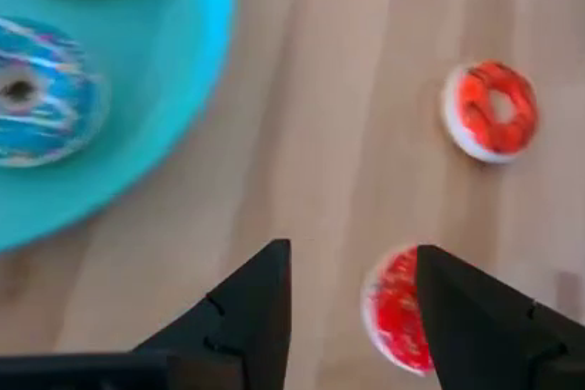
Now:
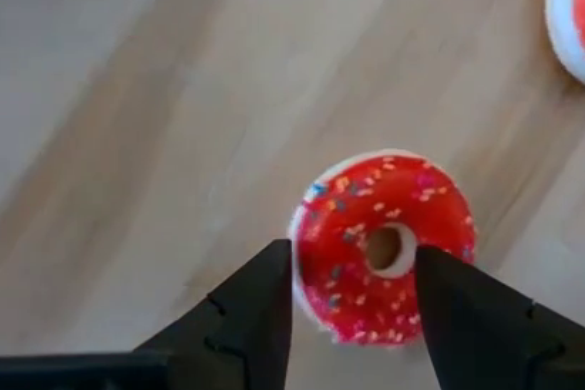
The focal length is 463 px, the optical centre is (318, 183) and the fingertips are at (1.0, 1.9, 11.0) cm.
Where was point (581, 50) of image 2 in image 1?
[478, 146]
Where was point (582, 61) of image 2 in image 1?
[482, 151]
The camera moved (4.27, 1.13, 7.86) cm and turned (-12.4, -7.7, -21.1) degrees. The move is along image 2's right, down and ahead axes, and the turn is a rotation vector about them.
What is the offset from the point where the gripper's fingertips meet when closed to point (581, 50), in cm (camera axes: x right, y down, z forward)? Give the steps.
In image 1: (478, 146)
Lens distortion: small
Without the rotation = (478, 146) rotated by (12.4, 7.7, 21.1) degrees = (578, 118)
Parallax in y = 118 - 50 = 68 px
Pixels from centre = 118 - 183 = -65 px
Depth = (focal length × move down - pixels from centre × move ahead) / parallax = (463 × 1.13 - (-65) × 7.86) / 68 = (523.19 - (-510.9)) / 68 = 1034.09 / 68 = 15.2 cm
Right of the camera = (x - centre x) × depth / focal length = (581 - 318) × 15.2 / 463 = 8.6 cm
Down from the camera = (y - centre y) × depth / focal length = (50 - 183) × 15.2 / 463 = -4.4 cm
From the fingertips = (right, down, depth) - fingertips = (8.6, -4.4, 15.2) - (1.0, 1.9, 11.0) = (7.6, -6.3, 4.2) cm
Would the fingertips close on that exact spot? no
